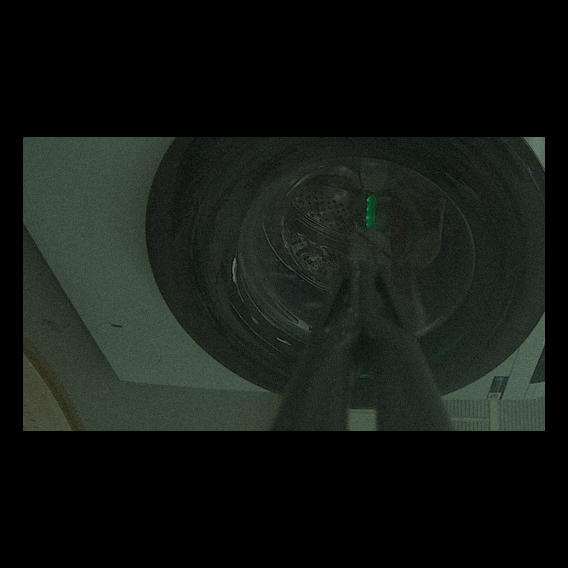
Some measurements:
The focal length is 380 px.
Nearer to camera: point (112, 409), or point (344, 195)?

point (344, 195)

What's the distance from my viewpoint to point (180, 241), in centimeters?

48.3

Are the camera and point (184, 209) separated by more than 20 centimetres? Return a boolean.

true

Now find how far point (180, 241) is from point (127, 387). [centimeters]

50.2

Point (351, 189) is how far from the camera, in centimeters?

45.2

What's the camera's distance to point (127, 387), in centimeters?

86.6

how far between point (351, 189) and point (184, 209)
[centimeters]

19.5

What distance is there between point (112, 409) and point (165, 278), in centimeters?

43.3

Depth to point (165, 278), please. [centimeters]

52.2

